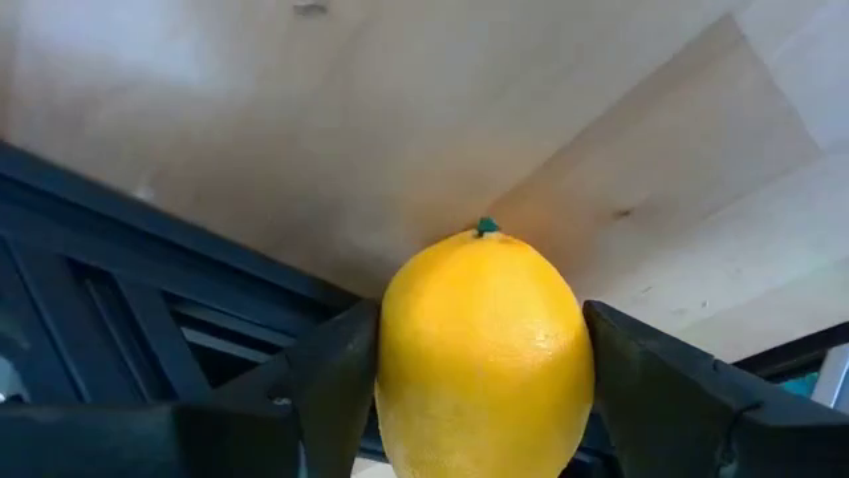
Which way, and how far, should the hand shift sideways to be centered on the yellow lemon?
Right: 1 mm
